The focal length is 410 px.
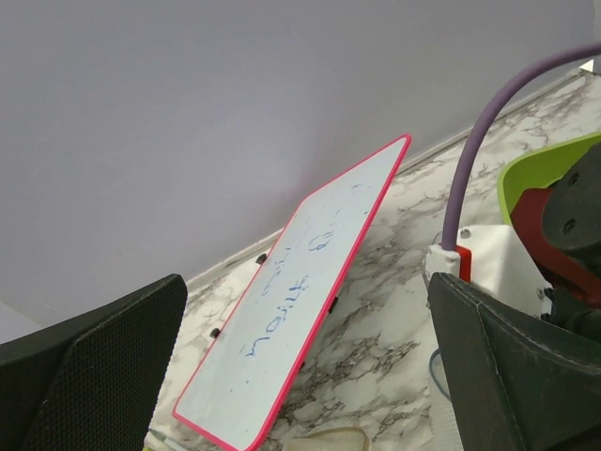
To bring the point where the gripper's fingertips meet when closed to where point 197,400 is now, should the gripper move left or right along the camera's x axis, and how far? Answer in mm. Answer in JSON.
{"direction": "left", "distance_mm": 131}

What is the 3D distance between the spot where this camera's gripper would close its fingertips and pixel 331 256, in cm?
32.3

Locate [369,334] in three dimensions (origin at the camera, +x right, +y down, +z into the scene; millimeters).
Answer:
(96, 150, 555)

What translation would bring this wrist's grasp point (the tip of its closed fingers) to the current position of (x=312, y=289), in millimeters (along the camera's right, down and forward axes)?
(11, 51, 301)

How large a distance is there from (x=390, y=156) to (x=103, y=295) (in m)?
0.60

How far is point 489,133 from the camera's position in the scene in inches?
29.33

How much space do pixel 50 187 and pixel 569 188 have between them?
0.71 meters

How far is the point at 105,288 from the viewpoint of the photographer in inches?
30.96

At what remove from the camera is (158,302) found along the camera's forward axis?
12.7 centimetres

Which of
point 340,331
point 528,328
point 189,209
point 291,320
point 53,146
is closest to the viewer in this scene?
point 528,328

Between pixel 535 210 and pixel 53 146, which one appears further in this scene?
pixel 53 146

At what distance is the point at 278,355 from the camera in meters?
0.41

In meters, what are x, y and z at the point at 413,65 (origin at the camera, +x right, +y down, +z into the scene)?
(0.197, -0.278, 0.696)

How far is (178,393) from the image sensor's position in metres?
0.63

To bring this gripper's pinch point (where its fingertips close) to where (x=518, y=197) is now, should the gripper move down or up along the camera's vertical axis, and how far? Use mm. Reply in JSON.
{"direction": "up", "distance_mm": 60}

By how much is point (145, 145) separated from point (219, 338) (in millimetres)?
324

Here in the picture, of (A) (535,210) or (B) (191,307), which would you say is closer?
(A) (535,210)

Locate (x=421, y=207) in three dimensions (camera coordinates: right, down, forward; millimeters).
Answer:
(207, -31, 687)

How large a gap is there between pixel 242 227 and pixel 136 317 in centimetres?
67.9

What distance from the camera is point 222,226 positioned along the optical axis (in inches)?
30.57

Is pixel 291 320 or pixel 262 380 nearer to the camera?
pixel 262 380

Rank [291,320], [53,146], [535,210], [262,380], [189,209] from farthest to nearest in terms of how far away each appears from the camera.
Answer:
[189,209], [53,146], [535,210], [291,320], [262,380]

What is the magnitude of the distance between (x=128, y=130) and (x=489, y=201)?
1.885ft

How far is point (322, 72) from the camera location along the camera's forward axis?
66.5 cm

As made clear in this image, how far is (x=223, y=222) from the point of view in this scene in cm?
77.2

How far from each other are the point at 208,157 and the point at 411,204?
0.36 metres

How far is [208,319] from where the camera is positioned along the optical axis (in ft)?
2.34
